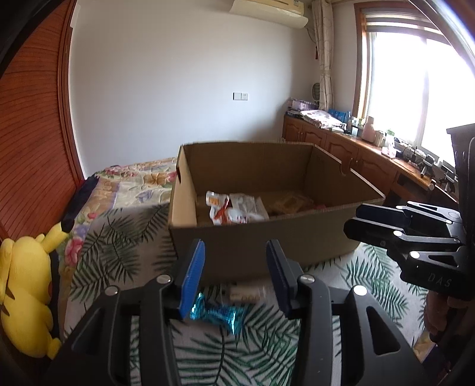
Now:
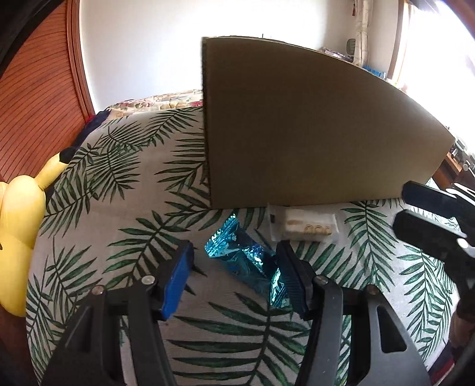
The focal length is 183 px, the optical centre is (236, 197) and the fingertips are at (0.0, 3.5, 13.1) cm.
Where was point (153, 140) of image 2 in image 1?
[145, 236]
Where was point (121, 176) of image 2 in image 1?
[128, 265]
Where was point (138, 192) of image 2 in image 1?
[142, 277]
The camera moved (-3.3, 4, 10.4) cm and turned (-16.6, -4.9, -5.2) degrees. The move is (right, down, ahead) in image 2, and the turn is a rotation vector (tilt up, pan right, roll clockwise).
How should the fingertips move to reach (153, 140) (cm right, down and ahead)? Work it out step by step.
Same point in image 1: (145, 236)
Lens distortion: too large to triangulate
Estimated depth ≈ 20.5 cm
Right of the camera ≈ -10.5 cm
Down from the camera ≈ -7.1 cm
From the fingertips = (right, down, depth) − fingertips = (-10.5, -7.1, 20.5) − (0.0, 3.5, 13.1) = (-10.5, -10.6, 7.4) cm
Between the fingers? no
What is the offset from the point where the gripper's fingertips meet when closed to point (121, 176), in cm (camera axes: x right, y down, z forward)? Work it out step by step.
Same point in image 1: (128, 265)
Lens distortion: too large to triangulate
Estimated depth ≈ 16.4 cm
Right of the camera ≈ -12.1 cm
Down from the camera ≈ -2.2 cm
From the fingertips = (right, down, depth) − fingertips = (-12.1, -2.2, 16.4) − (0.0, 3.5, 13.1) = (-12.1, -5.7, 3.3) cm
Between the fingers? no
